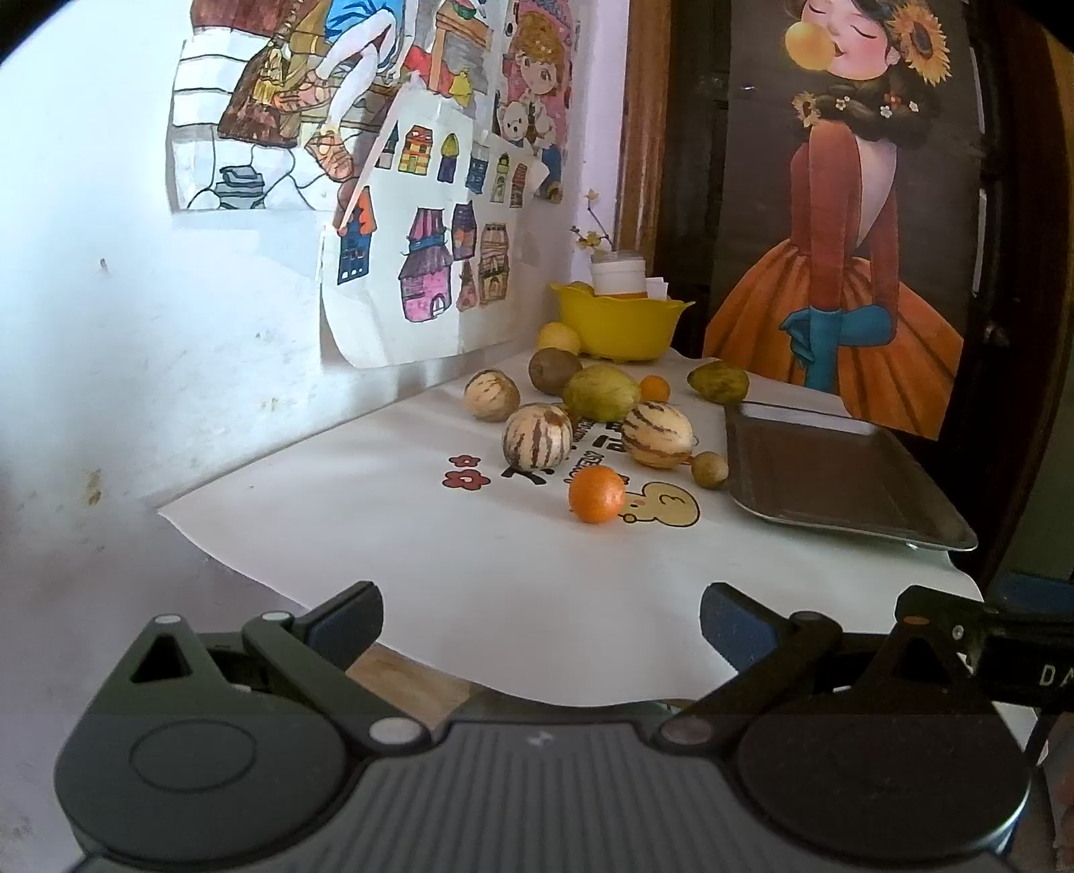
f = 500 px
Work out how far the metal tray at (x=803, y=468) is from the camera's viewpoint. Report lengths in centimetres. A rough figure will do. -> Maybe 41 centimetres.
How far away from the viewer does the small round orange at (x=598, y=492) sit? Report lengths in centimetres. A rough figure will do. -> The camera is 28 centimetres from the small round orange at (x=598, y=492).
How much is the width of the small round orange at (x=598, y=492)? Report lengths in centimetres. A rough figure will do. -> I'd put it at 3 centimetres.
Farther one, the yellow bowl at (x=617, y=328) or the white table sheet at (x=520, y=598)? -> Farther: the yellow bowl
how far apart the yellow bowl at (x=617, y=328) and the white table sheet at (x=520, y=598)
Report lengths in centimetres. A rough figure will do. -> 53 centimetres
